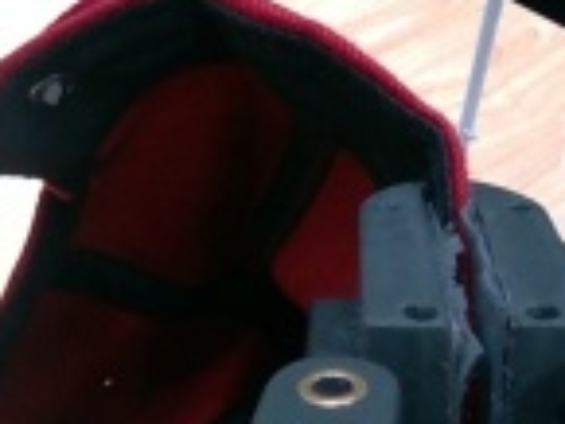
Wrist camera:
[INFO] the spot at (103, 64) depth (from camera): 141 mm
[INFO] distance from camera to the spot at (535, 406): 79 mm
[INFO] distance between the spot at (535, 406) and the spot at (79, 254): 124 mm
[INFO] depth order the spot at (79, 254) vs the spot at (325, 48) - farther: the spot at (79, 254)
